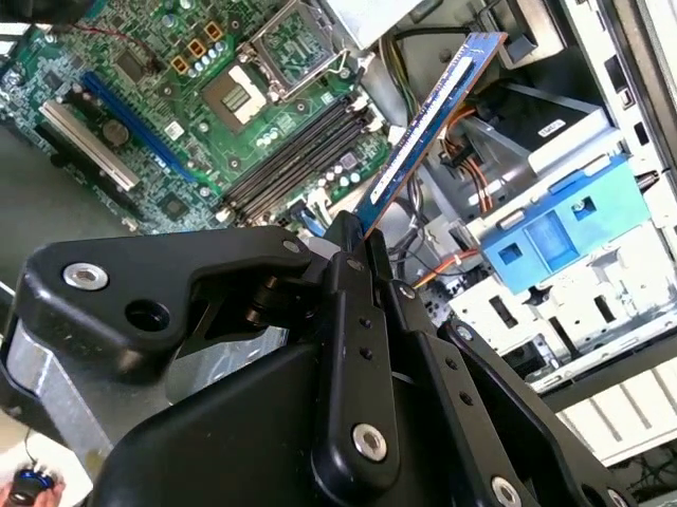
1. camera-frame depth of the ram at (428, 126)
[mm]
148 mm
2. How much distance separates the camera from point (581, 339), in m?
0.273 m
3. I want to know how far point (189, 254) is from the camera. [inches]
3.4 in
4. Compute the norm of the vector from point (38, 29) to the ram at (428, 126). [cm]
32.8 cm
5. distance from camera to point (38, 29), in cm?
31.1 cm
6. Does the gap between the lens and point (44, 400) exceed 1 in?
yes
